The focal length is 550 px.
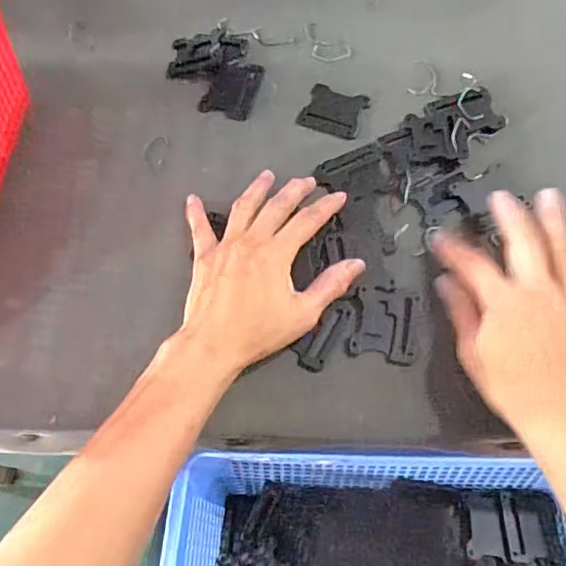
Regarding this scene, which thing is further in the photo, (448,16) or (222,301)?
(448,16)

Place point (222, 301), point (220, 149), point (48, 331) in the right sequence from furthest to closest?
1. point (220, 149)
2. point (48, 331)
3. point (222, 301)

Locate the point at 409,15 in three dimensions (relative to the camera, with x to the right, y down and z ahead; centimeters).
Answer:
(11.5, -24.4, 50.5)

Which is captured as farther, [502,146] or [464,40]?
[464,40]

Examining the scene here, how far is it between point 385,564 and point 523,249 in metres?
0.245

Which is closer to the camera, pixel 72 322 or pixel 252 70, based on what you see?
pixel 72 322

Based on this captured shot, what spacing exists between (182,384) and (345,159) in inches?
8.64

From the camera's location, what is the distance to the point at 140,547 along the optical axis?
29.6 cm

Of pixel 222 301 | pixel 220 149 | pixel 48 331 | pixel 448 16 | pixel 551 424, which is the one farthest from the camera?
pixel 448 16

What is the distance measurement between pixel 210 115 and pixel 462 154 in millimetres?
207

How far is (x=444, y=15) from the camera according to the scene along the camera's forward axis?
50.1 cm

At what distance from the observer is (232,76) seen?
1.555 ft

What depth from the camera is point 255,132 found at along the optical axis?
1.490ft

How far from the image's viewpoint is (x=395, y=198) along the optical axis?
412 millimetres

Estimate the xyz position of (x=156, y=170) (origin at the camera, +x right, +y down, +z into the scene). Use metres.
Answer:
(-0.102, -0.091, 0.449)

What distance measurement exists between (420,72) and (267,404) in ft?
1.008

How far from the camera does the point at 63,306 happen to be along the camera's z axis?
0.404 meters

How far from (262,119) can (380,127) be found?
0.319ft

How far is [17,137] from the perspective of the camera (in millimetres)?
453

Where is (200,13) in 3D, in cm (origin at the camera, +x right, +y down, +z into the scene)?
(-7.8, -25.6, 52.5)

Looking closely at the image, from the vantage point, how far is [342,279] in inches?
14.71

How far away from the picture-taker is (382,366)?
14.39 inches

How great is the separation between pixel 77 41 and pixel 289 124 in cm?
22.5
